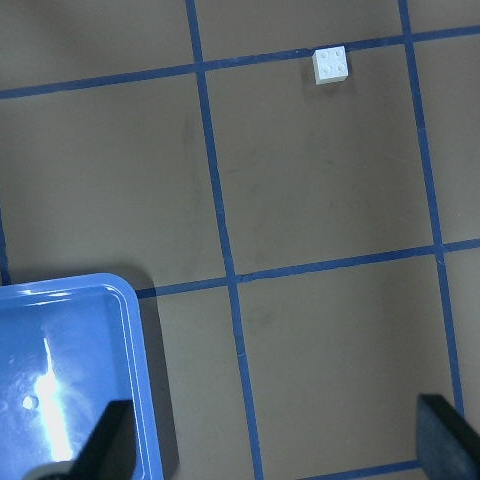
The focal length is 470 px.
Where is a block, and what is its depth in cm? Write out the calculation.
Pixel: (330, 60)
Opposite edges: (327, 48), (332, 81)
Apparent size = sqrt((332 - 327)**2 + (81 - 48)**2) = 33 px
Physical size ~ 3.6 cm
Depth = focal length * physical size / apparent size = 470 * 3.6 / 33 = 51.3 cm
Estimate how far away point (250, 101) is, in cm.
51.9
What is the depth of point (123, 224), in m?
0.515
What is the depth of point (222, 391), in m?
0.521
